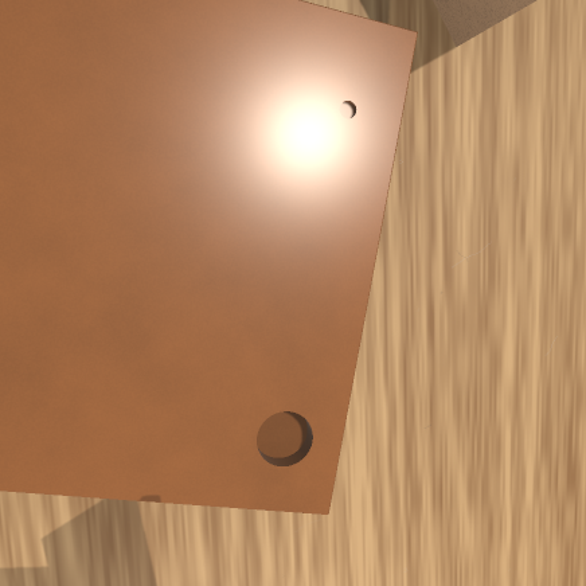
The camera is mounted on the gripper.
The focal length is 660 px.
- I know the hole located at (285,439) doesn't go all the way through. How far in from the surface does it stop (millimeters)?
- 10 millimeters
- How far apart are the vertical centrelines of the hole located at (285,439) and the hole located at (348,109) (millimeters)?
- 131 millimeters
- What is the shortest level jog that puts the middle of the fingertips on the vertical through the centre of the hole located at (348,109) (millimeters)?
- 116 millimeters
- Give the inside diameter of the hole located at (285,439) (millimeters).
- 23 millimeters
